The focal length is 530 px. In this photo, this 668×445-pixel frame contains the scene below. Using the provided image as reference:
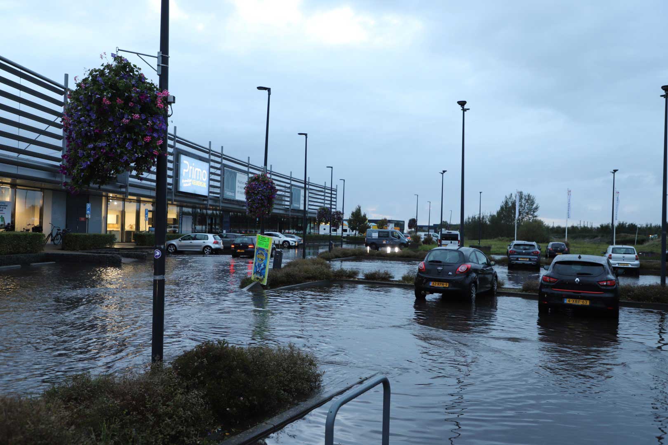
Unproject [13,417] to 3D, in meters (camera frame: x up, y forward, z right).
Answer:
(-1.25, 3.37, -2.05)

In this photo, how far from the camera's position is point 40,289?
14.6 meters

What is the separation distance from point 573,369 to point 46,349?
756cm

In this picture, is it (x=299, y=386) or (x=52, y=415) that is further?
(x=299, y=386)

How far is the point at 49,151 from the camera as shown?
1209 inches

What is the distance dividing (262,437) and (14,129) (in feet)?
98.3

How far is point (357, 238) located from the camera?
72938mm

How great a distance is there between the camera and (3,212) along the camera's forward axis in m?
28.9

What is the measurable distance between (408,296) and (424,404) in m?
9.81

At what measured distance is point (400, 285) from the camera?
59.4ft

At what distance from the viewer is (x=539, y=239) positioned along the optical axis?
76938 millimetres

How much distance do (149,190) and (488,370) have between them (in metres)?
38.4

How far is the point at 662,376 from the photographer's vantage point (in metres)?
7.07

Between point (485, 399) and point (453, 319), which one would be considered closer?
point (485, 399)

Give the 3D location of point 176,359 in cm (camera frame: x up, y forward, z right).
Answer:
(-143, 548, -164)

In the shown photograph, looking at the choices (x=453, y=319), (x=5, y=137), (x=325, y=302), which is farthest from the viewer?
(x=5, y=137)

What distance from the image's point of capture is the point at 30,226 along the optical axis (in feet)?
103

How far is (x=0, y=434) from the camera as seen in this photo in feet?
10.5

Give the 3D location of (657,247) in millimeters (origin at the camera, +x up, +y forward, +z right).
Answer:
(-2569, 53344, 32731)

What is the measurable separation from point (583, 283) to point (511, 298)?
393 centimetres

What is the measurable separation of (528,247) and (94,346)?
26078mm

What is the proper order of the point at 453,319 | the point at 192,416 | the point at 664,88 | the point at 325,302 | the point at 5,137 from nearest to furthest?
the point at 192,416 < the point at 453,319 < the point at 325,302 < the point at 664,88 < the point at 5,137
